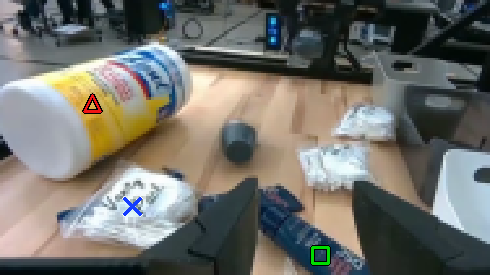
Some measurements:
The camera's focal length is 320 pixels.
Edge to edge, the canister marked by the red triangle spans 10 cm.
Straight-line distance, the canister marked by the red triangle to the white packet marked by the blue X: 12 cm.
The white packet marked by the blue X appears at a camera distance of 27 cm.
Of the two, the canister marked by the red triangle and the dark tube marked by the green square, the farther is the canister.
